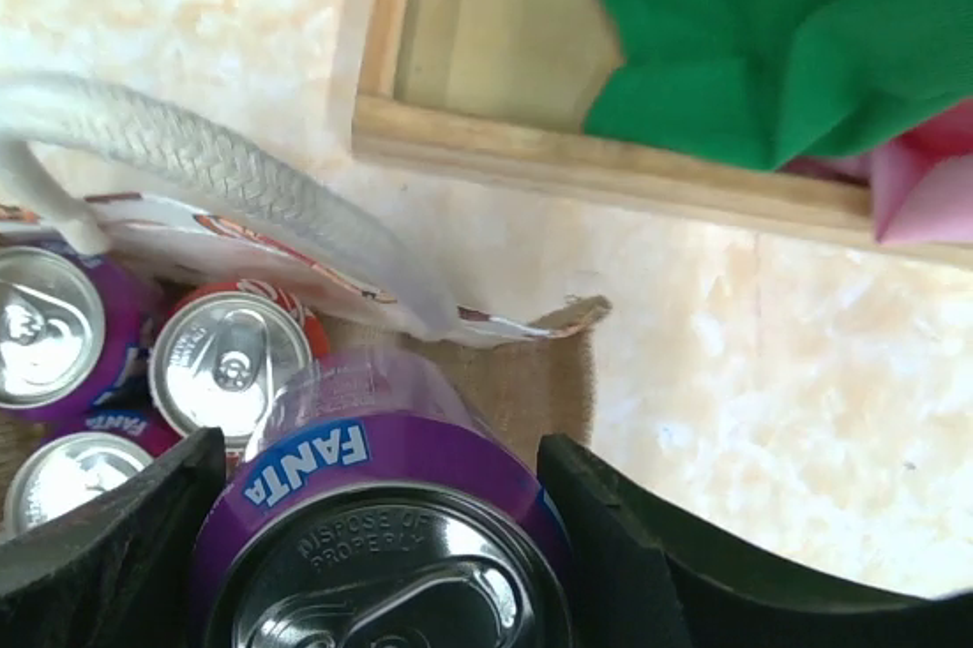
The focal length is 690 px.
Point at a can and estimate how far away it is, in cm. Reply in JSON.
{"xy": [378, 608], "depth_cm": 9.8}
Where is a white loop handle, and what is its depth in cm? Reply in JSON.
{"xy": [103, 119], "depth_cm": 9.3}
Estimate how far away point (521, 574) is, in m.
0.101
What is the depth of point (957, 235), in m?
0.282
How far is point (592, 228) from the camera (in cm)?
36.3
